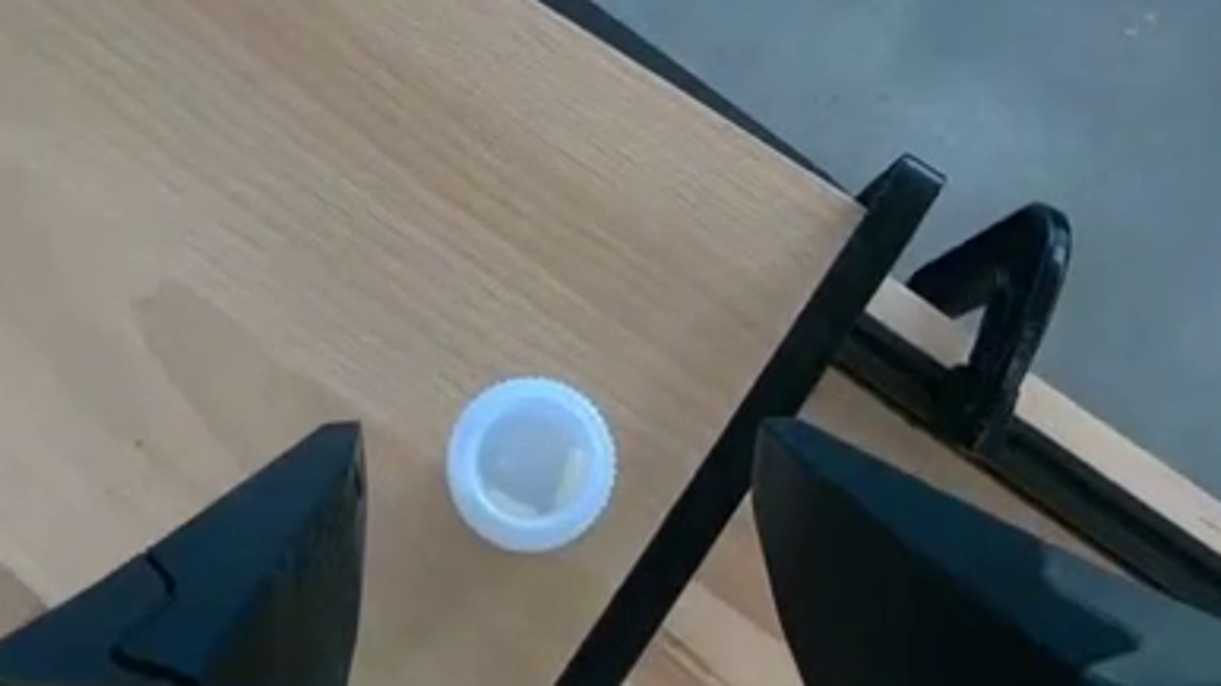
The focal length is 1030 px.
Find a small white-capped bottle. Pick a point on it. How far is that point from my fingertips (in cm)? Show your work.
Where the fingertips would meet: at (578, 460), depth ~ 10.9 cm
Small white-capped bottle: at (529, 466), depth ~ 19.5 cm
Forward = object depth - fingertip depth = 19.5 - 10.9 = 8.6 cm
Right of the fingertips ~ -0.1 cm
Down from the fingertips ~ 1.6 cm
Total distance = sqrt(forward**2 + right**2 + down**2) = sqrt(8.6**2 + (-0.1)**2 + 1.6**2) = 8.7 cm
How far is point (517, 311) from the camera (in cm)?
25.8
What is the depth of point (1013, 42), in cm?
135.3
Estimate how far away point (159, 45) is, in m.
0.279
